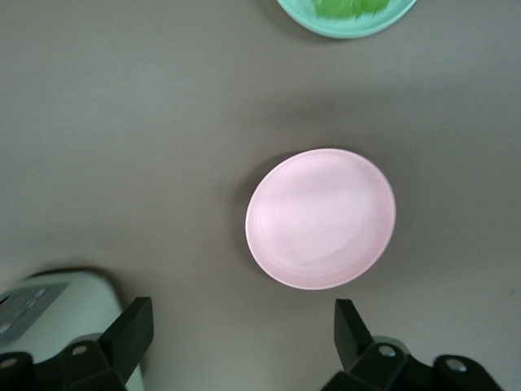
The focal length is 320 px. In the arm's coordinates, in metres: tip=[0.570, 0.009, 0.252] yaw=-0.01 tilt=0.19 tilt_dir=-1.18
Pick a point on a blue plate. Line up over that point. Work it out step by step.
Blue plate: pixel (346, 28)
Where the gripper would land: (239, 193)
Offset right in the picture ~ 0.128 m
Offset up in the picture ~ 0.194 m
Picture right, in the arm's axes = (cos(yaw), sin(yaw)) = (cos(-0.01), sin(-0.01)) = (1.000, -0.010)
Picture up, in the arm's axes = (-sin(yaw), cos(yaw)) = (0.010, 1.000)
Move = offset right * picture right + offset up * picture up = 0.128 * (1.000, -0.010) + 0.194 * (0.010, 1.000) = (0.130, 0.193) m
New position = tip + move = (0.570, 0.009) + (0.130, 0.193) = (0.700, 0.202) m
Distance to move = sqrt(0.130**2 + 0.193**2) = 0.233 m
Lined up to begin with (within 0.02 m)? 0.233 >= 0.02, so no
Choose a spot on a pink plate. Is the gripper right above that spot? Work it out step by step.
Pink plate: pixel (321, 215)
Where the gripper would land: (239, 193)
Offset right in the picture ~ 0.111 m
Offset up in the picture ~ -0.035 m
Picture right, in the arm's axes = (cos(yaw), sin(yaw)) = (cos(-0.01), sin(-0.01)) = (1.000, -0.010)
Picture up, in the arm's axes = (-sin(yaw), cos(yaw)) = (0.010, 1.000)
Move = offset right * picture right + offset up * picture up = 0.111 * (1.000, -0.010) + (-0.035) * (0.010, 1.000) = (0.111, -0.036) m
New position = tip + move = (0.570, 0.009) + (0.111, -0.036) = (0.681, -0.027) m
Distance to move = sqrt(0.111**2 + (-0.036)**2) = 0.117 m
Lined up (within 0.02 m)? 0.117 >= 0.02, so no
